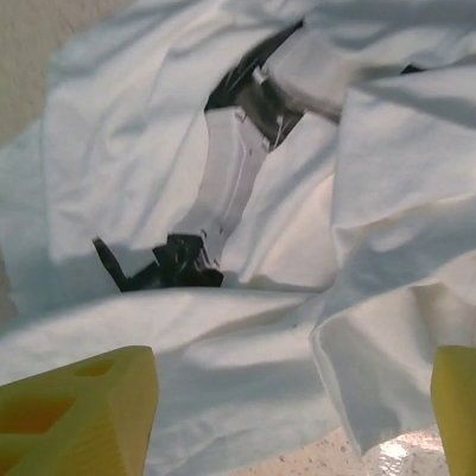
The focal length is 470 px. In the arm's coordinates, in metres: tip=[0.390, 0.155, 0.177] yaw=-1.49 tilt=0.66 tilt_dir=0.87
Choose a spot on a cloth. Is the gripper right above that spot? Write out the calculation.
Cloth: at (452, 182)
Going straight down, the gripper lands at: (423, 277)
Offset right in the picture ≈ 0.010 m
Offset up in the picture ≈ 0.039 m
Picture right, in the arm's axes = (cos(yaw), sin(yaw)) = (cos(-1.49), sin(-1.49)) = (0.081, -0.997)
Picture up, in the arm's axes = (-sin(yaw), cos(yaw)) = (0.997, 0.081)
Move = offset right * picture right + offset up * picture up = 0.010 * (0.081, -0.997) + 0.039 * (0.997, 0.081) = (0.040, -0.007) m
New position = tip + move = (0.390, 0.155) + (0.040, -0.007) = (0.430, 0.148) m
Distance to move = sqrt(0.040^2 + (-0.007)^2) = 0.041 m
Lined up (within 0.02 m)? 0.041 >= 0.02, so no
